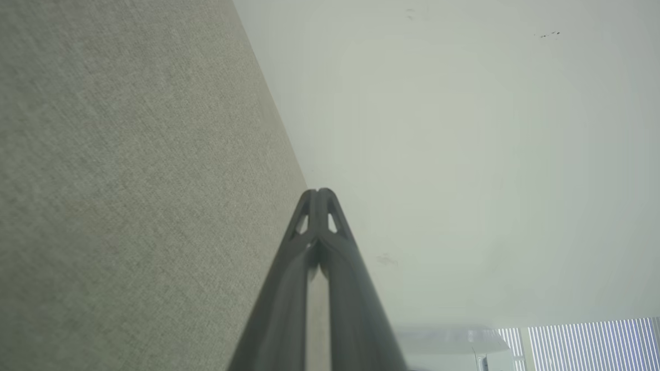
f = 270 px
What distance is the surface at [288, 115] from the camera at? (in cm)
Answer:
65.3 centimeters
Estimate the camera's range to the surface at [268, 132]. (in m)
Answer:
0.367 meters
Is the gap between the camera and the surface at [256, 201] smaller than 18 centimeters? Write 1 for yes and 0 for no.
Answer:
0
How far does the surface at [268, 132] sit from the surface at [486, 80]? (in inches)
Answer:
19.3 inches
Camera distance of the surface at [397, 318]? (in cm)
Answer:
113.5 centimeters
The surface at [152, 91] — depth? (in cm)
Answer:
18.8 centimeters
